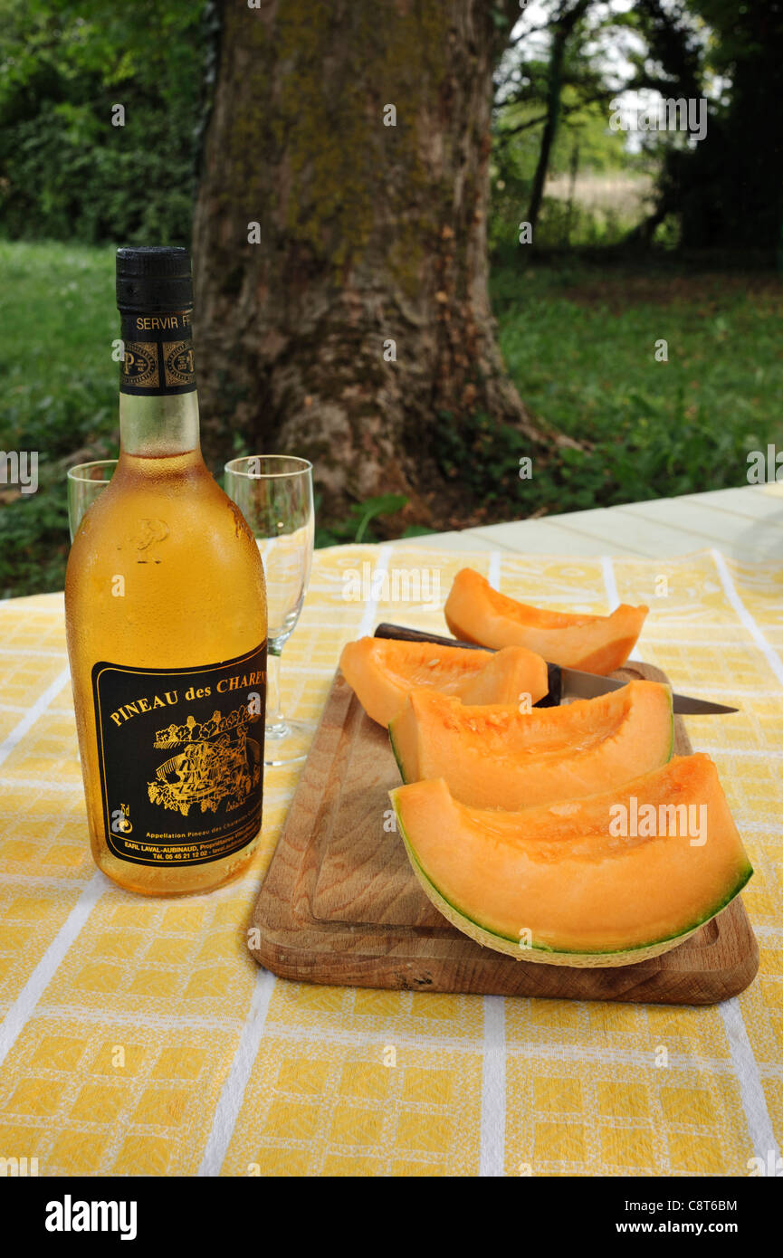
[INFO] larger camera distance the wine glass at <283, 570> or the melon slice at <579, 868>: the wine glass
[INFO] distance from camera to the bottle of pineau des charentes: 0.648 m
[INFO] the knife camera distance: 0.818 m
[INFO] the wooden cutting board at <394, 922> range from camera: 0.640 m
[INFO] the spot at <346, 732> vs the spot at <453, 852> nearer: the spot at <453, 852>
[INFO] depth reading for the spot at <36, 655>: 0.919 m
